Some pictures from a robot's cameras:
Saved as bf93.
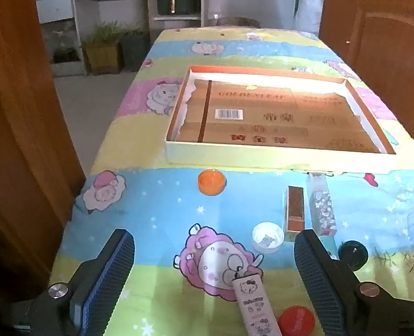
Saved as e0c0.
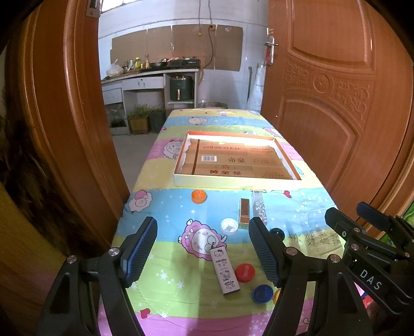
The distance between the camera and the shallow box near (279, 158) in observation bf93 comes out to 32.2 centimeters.
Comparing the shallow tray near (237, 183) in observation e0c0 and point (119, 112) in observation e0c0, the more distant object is point (119, 112) in observation e0c0.
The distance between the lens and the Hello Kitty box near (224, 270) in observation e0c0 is 20.5 centimeters.
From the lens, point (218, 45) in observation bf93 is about 67.4 centimeters away.
